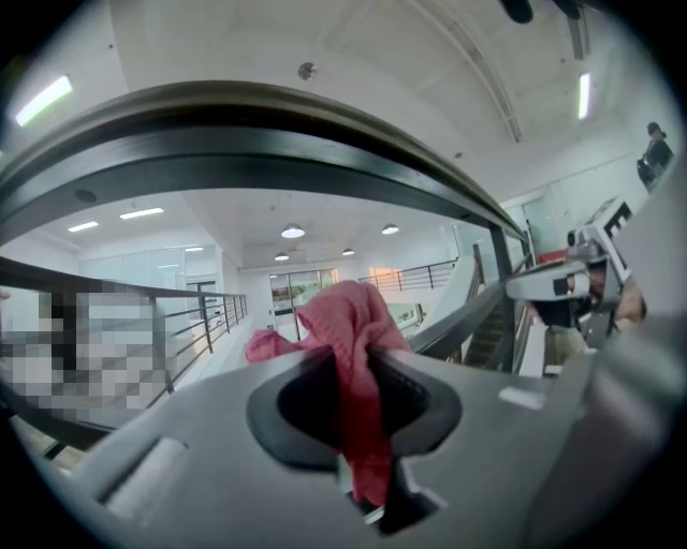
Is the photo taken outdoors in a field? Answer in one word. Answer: No
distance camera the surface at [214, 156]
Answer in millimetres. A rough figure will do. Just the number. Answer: 67
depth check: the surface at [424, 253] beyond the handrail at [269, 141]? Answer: yes
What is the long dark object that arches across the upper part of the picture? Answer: It is a dark railing, which looks curved through the wide lens.
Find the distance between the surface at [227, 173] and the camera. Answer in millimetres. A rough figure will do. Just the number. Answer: 82
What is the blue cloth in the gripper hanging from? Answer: The cloth is pink or red, held by the gripper's jaws.
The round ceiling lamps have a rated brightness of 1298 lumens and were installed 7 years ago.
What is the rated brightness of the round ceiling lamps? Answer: 1298 lumens
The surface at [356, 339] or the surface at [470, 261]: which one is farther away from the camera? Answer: surface at [470, 261]
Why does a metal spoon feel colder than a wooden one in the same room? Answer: Metal conducts heat away from your hand faster than wood does.
